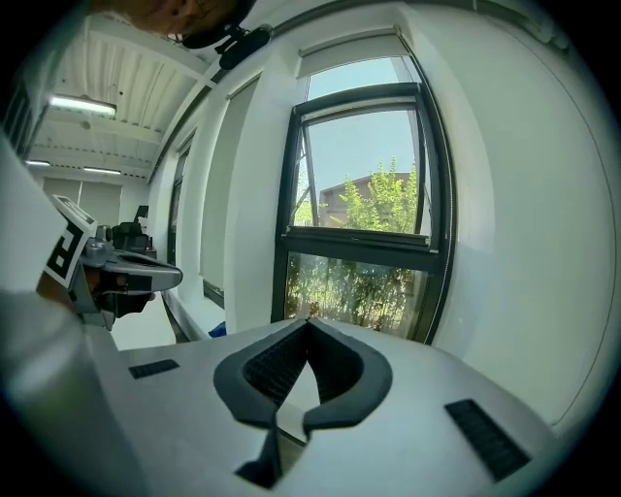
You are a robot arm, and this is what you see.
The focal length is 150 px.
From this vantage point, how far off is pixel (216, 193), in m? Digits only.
0.990

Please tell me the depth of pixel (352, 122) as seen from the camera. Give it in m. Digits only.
0.687

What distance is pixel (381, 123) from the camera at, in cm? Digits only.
61.4

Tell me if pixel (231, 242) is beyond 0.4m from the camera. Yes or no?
yes

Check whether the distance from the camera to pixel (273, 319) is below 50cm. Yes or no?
no

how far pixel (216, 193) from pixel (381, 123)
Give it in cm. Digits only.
119.0

